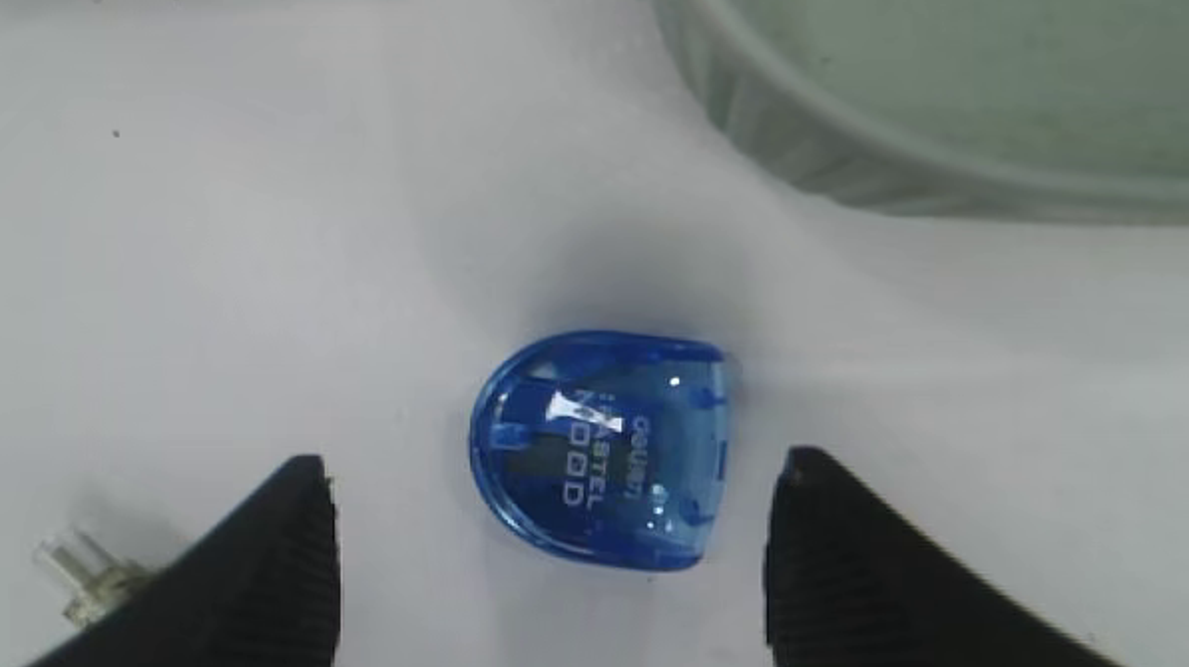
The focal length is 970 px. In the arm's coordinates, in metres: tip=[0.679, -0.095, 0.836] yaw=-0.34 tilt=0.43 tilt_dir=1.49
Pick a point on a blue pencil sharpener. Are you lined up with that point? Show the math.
Blue pencil sharpener: at (598, 443)
Going straight down, the gripper lands at: (564, 436)
Offset right in the picture ≈ 0.005 m
Offset up in the picture ≈ -0.001 m
Picture right, in the arm's axes = (cos(yaw), sin(yaw)) = (cos(-0.34), sin(-0.34)) = (0.943, -0.333)
Picture up, in the arm's axes = (-sin(yaw), cos(yaw)) = (0.333, 0.943)
Move = offset right · picture right + offset up · picture up = 0.005 · (0.943, -0.333) + (-0.001) · (0.333, 0.943) = (0.004, -0.003) m
Target = tip + move = (0.679, -0.095) + (0.004, -0.003) = (0.683, -0.098) m
Distance to move = √(0.004² + (-0.003)²) = 0.005 m
Lined up (within 0.02 m)? 0.005 < 0.02, so yes
